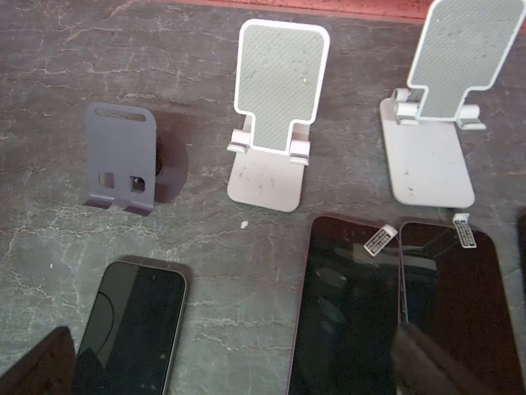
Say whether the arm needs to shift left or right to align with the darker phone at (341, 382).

Right.

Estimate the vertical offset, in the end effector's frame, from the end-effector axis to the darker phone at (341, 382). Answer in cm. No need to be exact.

Move the gripper 14 cm down.

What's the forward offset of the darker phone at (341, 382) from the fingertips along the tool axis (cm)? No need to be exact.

Looks like 7 cm.

